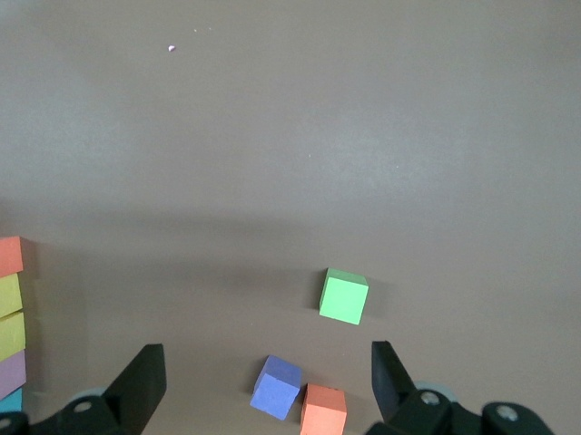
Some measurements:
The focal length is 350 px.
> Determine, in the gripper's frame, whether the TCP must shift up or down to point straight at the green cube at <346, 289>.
down
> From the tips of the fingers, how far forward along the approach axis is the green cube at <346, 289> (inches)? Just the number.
13.3
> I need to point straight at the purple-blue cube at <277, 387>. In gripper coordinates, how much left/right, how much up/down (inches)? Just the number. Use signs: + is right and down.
-0.4, 9.3
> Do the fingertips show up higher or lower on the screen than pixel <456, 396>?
higher
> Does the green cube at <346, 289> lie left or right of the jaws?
right
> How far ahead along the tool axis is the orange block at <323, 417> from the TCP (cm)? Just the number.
33.7
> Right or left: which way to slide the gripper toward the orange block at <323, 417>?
right
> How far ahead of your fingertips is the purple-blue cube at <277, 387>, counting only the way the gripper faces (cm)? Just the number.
33.8
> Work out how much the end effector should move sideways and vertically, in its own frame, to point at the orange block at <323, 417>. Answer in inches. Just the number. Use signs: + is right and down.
2.4, 11.2
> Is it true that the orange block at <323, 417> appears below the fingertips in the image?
yes
